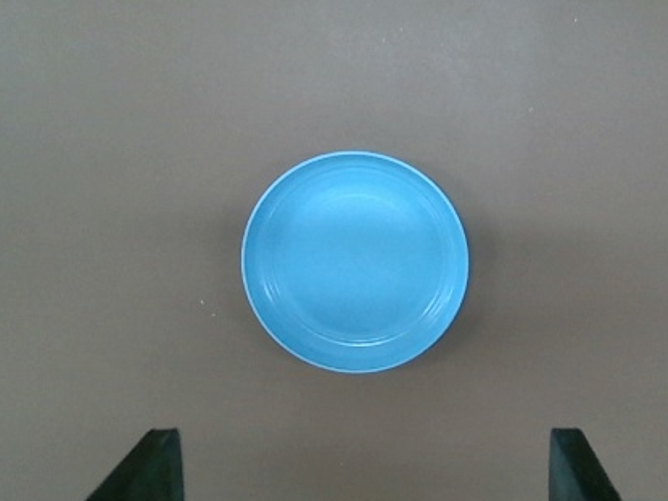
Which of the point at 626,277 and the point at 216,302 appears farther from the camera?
the point at 216,302

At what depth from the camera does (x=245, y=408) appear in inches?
24.14

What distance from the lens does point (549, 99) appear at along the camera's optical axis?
51.9cm

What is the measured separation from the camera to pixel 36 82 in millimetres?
575

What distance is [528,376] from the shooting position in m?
0.571

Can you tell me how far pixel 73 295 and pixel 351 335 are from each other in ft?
0.859

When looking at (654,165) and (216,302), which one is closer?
(654,165)

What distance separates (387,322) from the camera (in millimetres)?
569

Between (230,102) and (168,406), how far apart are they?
0.293 m

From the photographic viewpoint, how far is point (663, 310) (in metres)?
0.542

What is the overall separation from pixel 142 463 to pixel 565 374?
50.2 centimetres

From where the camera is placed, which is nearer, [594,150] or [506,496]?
[594,150]

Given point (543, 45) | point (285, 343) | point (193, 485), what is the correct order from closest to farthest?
point (543, 45) < point (285, 343) < point (193, 485)

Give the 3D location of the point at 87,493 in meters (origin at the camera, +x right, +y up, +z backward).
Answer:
(-0.236, -0.235, -0.651)

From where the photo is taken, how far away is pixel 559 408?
0.574 m

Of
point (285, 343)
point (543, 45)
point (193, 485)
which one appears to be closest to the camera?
point (543, 45)

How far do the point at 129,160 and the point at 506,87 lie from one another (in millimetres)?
341

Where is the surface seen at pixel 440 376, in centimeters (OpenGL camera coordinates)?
(9.9, -11.6, -58.2)

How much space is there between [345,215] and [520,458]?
0.934 ft

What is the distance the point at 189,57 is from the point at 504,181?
0.978 ft

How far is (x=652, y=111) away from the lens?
509mm

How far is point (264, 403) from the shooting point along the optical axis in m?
0.610

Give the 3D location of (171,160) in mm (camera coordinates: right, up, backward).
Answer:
(-144, 82, -574)
